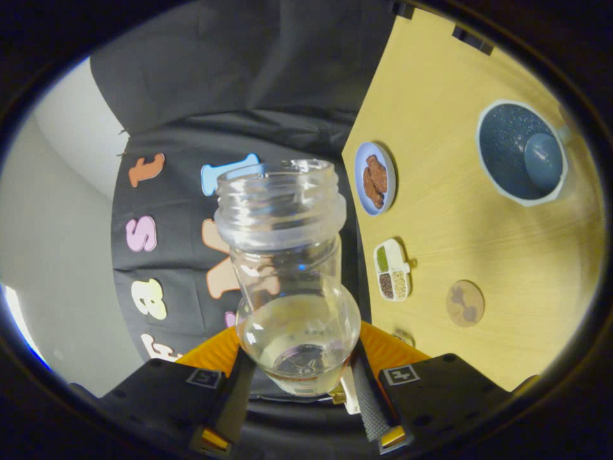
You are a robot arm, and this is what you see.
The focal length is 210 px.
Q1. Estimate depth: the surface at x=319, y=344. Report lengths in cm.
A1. 9

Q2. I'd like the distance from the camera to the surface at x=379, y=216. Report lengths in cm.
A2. 49

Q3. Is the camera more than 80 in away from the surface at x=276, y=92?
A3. No.

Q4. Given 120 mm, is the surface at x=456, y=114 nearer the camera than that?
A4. No.

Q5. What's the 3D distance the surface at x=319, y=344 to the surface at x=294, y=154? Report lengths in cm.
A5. 88

